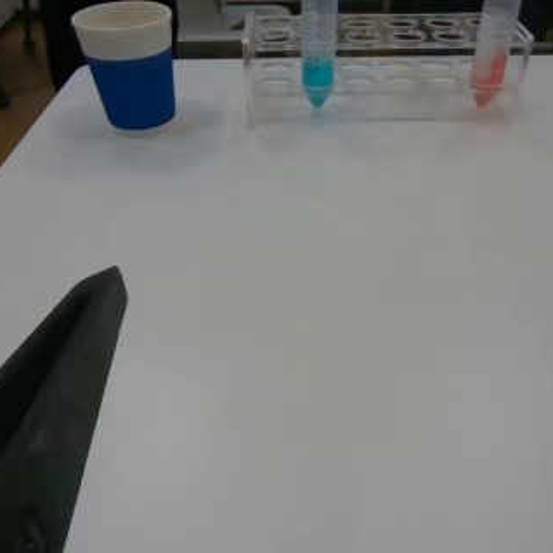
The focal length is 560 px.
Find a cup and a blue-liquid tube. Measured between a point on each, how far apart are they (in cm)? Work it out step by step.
Cup: pixel (123, 28), depth ~ 41.0 cm
Blue-liquid tube: pixel (316, 71), depth ~ 47.1 cm
Difference in the image plane ~ 14.4 cm
Depth difference = 47.1 - 41.0 = 6.1 cm
Total distance = sqrt(difference in the image plane**2 + depth difference**2) = sqrt(14.4**2 + 6.1**2) = 15.6 cm
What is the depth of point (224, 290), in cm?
33.8
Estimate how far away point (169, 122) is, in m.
0.500
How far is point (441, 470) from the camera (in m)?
0.251
